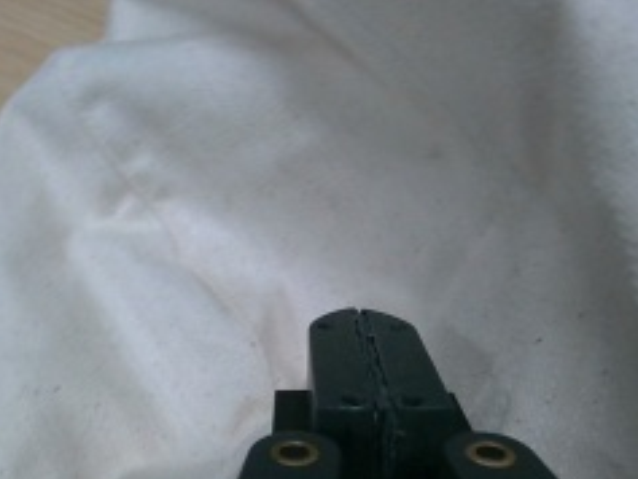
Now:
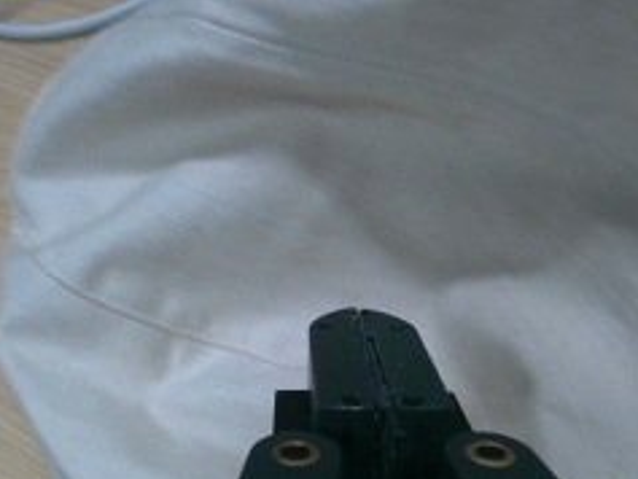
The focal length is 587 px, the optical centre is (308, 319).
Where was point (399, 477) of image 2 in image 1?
on the gripper
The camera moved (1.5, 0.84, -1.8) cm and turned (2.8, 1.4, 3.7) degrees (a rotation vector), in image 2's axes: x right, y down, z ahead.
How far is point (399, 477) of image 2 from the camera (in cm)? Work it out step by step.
Match in image 1: it moves with the camera, so can't triangulate
Depth by eye ~ 8.0 cm
